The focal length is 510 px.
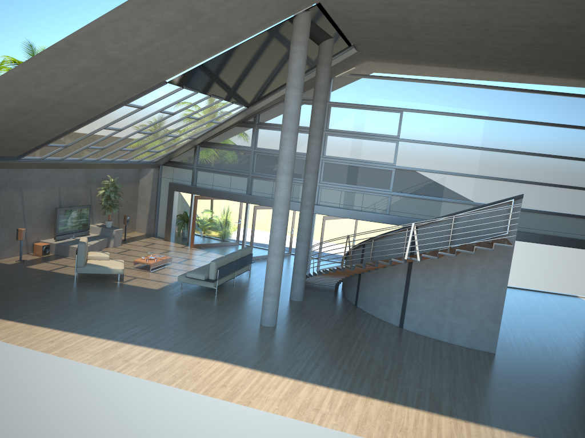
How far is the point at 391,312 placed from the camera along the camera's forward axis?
41.6 ft

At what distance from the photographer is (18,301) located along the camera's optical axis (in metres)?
11.3

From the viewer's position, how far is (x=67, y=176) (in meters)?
16.5

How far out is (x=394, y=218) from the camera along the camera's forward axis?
54.3 feet

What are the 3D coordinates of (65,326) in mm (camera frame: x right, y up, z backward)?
(-4571, -2168, -10197)

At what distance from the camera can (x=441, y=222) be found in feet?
38.4

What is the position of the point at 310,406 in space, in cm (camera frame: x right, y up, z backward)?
(29, -301, -809)

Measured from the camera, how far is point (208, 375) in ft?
28.8

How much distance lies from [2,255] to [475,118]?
1479 cm

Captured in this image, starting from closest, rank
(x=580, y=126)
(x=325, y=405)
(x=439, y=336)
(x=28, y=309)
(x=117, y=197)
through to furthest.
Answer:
(x=325, y=405) < (x=28, y=309) < (x=439, y=336) < (x=580, y=126) < (x=117, y=197)

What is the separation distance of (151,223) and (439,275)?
12552 millimetres

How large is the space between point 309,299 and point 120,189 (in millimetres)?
9464

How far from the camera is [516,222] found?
36.2 feet

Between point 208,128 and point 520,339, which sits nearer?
point 520,339

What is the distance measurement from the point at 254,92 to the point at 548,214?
32.8 ft

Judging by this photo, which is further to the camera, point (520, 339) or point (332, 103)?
point (332, 103)

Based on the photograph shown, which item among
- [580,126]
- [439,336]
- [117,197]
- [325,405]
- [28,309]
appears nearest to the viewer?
[325,405]

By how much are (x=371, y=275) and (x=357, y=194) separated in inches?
173

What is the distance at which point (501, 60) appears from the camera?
13972 mm

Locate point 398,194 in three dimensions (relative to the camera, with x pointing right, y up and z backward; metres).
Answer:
(3.49, 0.82, -16.68)

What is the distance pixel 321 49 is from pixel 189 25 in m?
4.45

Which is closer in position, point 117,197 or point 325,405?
point 325,405

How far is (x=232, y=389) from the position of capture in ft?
27.5
